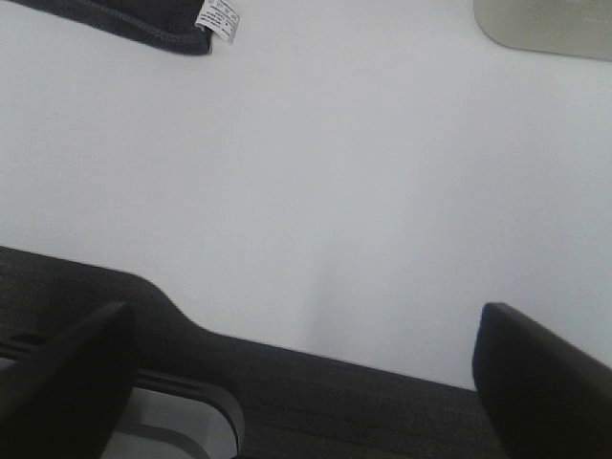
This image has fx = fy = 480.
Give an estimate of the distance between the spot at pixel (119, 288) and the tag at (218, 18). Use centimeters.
18.8 centimeters

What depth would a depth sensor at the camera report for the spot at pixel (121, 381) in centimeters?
11.0 centimeters

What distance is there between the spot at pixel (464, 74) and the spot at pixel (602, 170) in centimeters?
11.2 centimeters

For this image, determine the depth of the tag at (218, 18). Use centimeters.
32.4 centimeters

